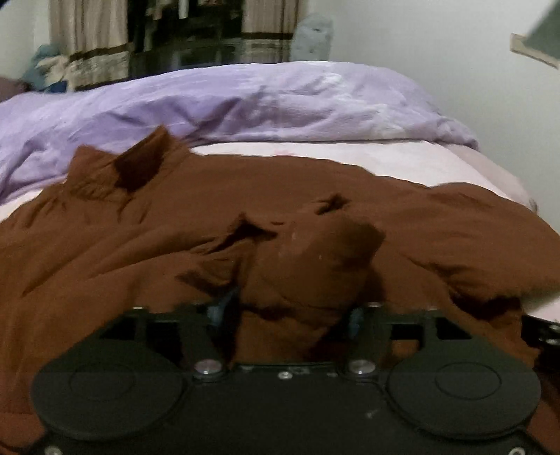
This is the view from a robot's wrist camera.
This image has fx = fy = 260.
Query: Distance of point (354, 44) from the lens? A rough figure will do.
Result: about 1.4 metres
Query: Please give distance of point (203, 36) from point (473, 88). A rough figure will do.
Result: about 2.6 metres
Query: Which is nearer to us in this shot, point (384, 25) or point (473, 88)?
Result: point (473, 88)
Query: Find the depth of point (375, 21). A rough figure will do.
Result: about 1.2 metres
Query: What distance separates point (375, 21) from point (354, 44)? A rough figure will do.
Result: about 0.3 metres
